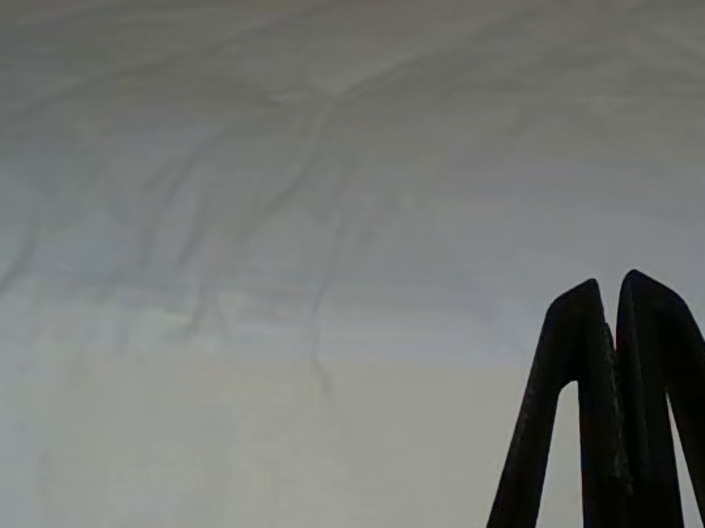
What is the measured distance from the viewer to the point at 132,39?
1.882 ft

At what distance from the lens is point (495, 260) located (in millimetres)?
387

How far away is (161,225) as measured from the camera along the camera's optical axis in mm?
440

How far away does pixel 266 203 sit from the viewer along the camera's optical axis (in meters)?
0.44

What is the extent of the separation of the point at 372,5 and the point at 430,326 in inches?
10.82

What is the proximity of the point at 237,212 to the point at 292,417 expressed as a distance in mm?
103

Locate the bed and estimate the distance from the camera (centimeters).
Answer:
[223,188], 44.9 centimeters

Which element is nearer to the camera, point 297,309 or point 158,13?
point 297,309

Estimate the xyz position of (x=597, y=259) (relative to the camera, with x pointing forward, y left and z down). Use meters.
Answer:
(0.373, -0.109, -0.002)

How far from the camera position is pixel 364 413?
0.41 meters

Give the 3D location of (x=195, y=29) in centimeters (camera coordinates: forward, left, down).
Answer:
(58.0, 9.3, -14.4)

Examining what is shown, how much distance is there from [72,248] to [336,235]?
0.415 feet

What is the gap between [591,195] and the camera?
1.287 feet

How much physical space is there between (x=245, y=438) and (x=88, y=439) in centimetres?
8.5

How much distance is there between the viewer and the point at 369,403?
0.41 meters

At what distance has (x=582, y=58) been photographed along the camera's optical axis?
48.9 cm

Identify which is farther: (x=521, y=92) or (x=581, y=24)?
(x=581, y=24)

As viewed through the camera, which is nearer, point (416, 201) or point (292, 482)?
point (416, 201)
